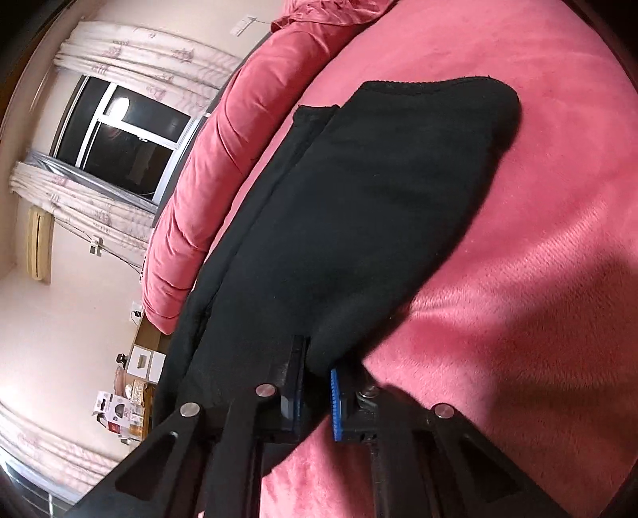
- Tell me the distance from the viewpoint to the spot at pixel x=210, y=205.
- 0.574 m
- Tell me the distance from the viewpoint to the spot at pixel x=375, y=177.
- 0.115 m
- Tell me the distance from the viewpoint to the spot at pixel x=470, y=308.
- 0.070 m
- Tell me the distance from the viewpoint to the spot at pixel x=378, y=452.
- 0.050 m
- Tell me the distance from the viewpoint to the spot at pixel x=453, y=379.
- 0.066 m
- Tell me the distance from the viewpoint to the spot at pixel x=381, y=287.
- 0.097 m
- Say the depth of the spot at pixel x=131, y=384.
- 1.166 m
